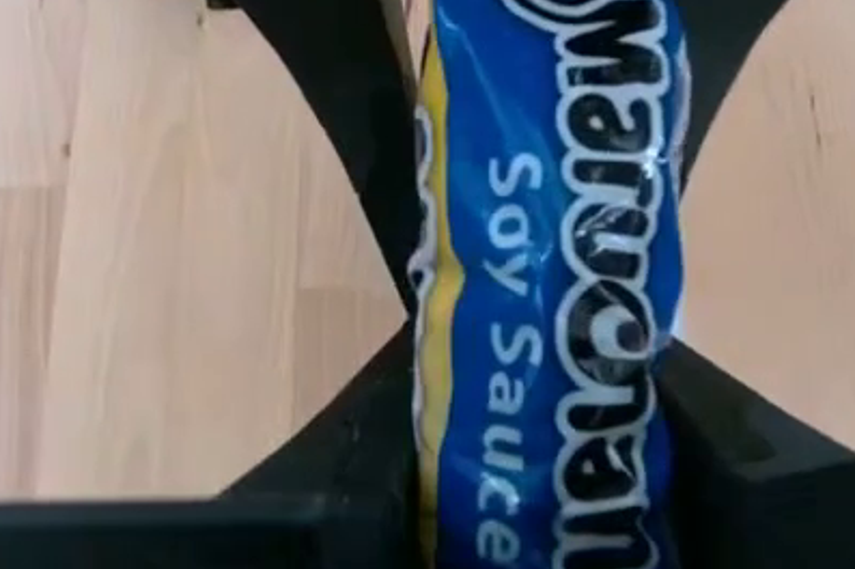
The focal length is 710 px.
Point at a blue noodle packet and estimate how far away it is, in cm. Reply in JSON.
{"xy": [545, 268], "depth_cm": 6.7}
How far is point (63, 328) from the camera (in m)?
0.256
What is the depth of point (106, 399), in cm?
24.9
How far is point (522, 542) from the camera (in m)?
0.066
